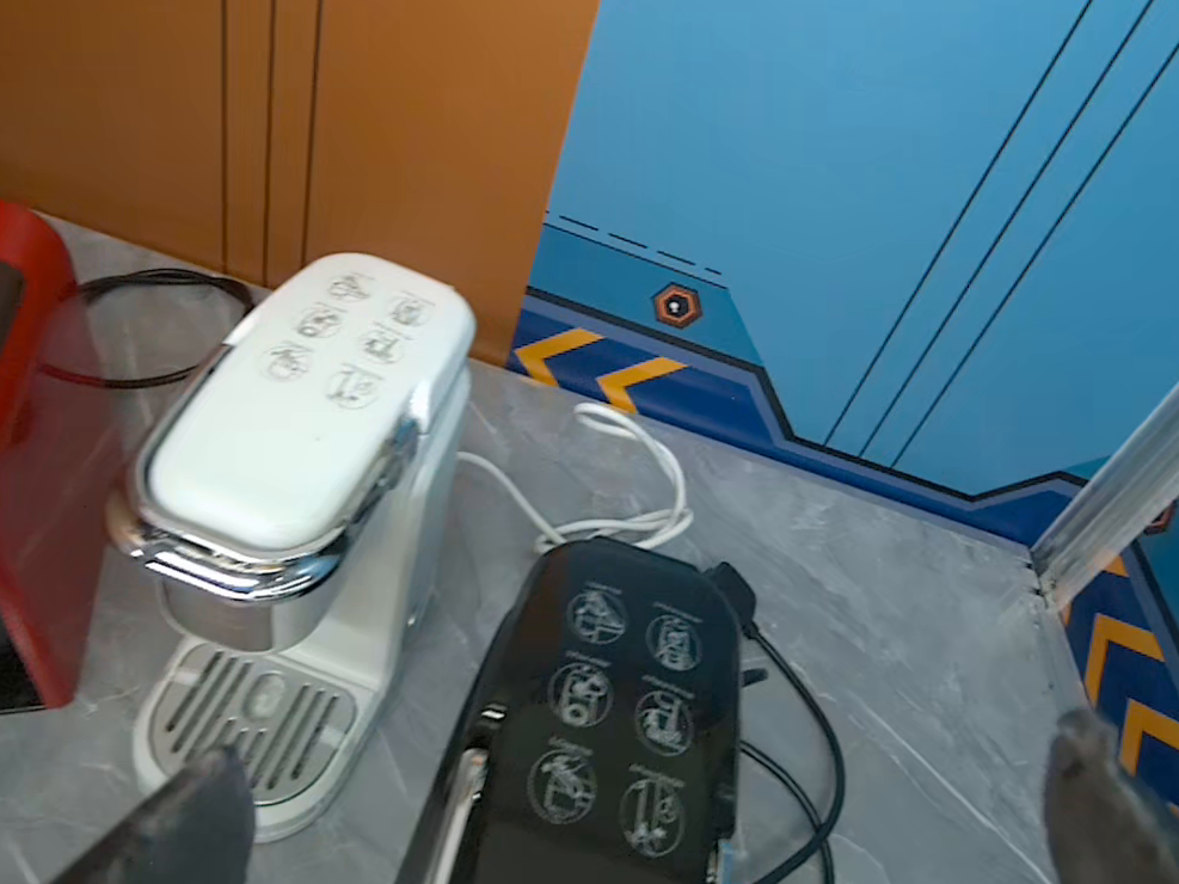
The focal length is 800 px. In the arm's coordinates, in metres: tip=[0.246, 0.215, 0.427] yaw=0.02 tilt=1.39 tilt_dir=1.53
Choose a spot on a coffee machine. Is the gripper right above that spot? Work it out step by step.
Coffee machine: at (280, 508)
Where the gripper would land: below the picture
Error right in the picture ≈ -0.101 m
Error up in the picture ≈ 0.166 m
Picture right, in the arm's axes = (cos(yaw), sin(yaw)) = (cos(0.02), sin(0.02)) = (1.000, 0.020)
Picture up, in the arm's axes = (-sin(yaw), cos(yaw)) = (-0.020, 1.000)
Move = error right * picture right + error up * picture up = -0.101 * (1.000, 0.020) + 0.166 * (-0.020, 1.000) = (-0.104, 0.164) m
Target = tip + move = (0.246, 0.215) + (-0.104, 0.164) = (0.142, 0.379) m
Distance to move = sqrt((-0.104)^2 + 0.164^2) = 0.194 m
Lined up (within 0.02 m)? 0.194 >= 0.02, so no
